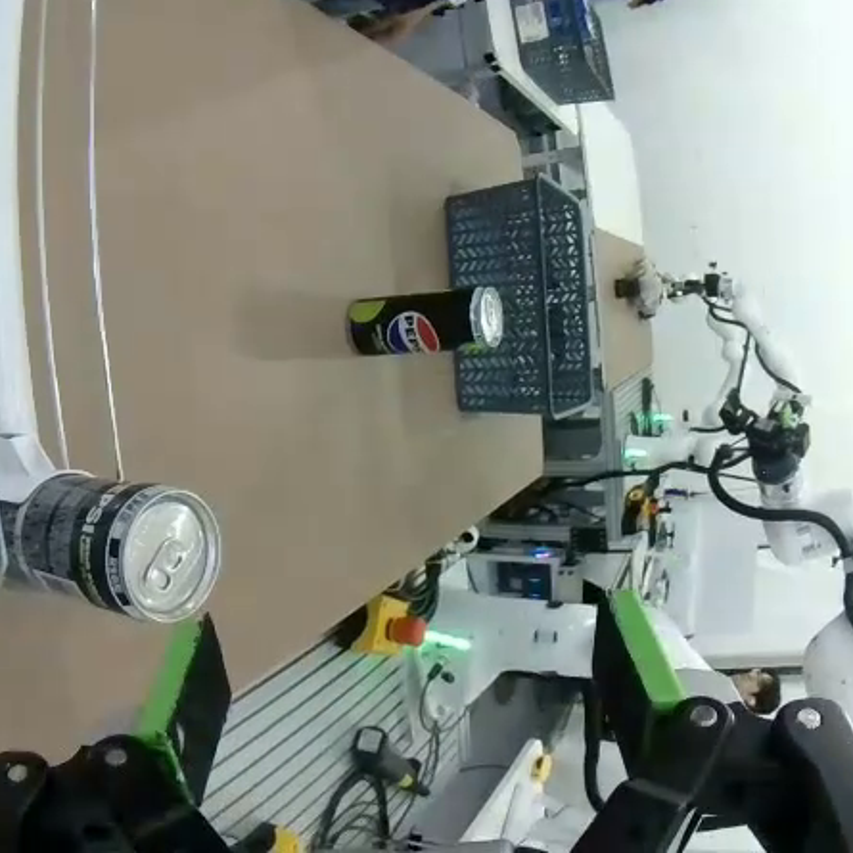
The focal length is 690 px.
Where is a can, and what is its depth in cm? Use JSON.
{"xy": [462, 317], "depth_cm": 58.8}
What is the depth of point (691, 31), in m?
3.970
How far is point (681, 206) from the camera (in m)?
4.140
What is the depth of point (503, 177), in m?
1.053
